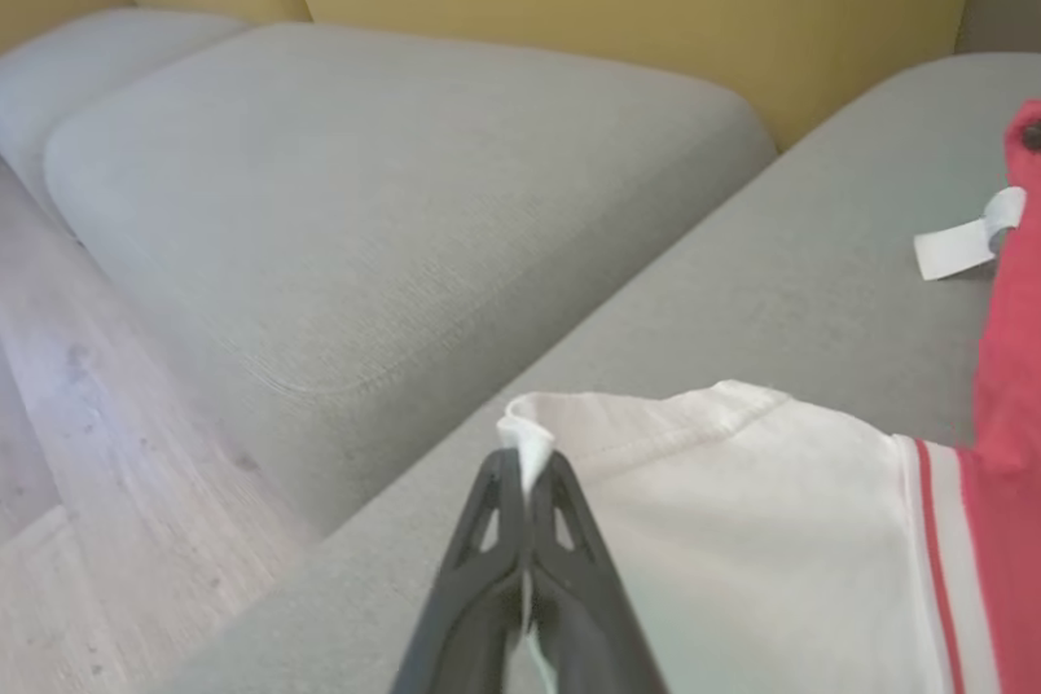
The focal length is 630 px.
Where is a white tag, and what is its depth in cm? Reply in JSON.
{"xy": [952, 250], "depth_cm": 31.7}
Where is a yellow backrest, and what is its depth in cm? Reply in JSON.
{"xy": [790, 11], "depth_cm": 58.0}
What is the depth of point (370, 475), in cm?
45.3
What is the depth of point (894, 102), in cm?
47.4
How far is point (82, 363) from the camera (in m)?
1.179
